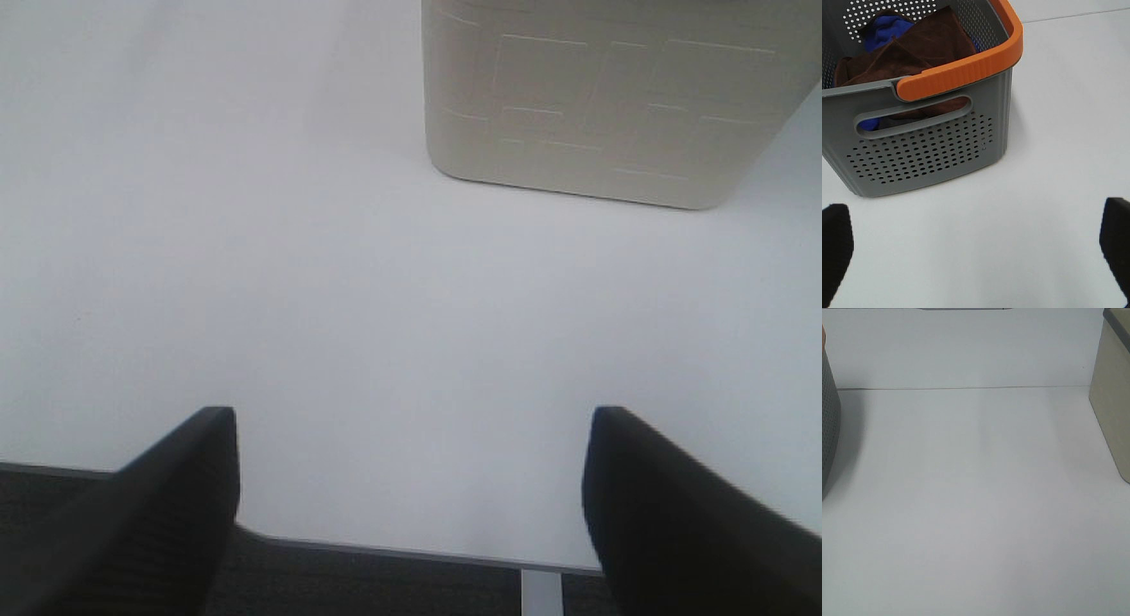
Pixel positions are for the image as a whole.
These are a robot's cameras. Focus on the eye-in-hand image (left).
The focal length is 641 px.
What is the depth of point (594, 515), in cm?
11.6
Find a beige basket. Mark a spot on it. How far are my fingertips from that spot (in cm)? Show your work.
Where the fingertips would meet: at (412, 452), depth: about 12.0 cm
Beige basket: at (604, 105), depth: about 34.6 cm
Forward = object depth - fingertip depth = 34.6 - 12.0 = 22.6 cm
Right of the fingertips: about 10.3 cm
Down from the fingertips: about -12.8 cm
Straight-line distance = sqrt(forward^2 + right^2 + down^2) = sqrt(22.6^2 + 10.3^2 + (-12.8)^2) = 27.9 cm
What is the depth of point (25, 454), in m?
0.320
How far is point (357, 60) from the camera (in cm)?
49.7
